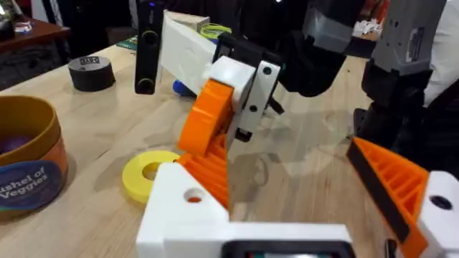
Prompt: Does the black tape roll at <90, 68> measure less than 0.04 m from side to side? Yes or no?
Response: no

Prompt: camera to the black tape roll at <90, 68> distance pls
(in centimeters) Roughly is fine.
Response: 56

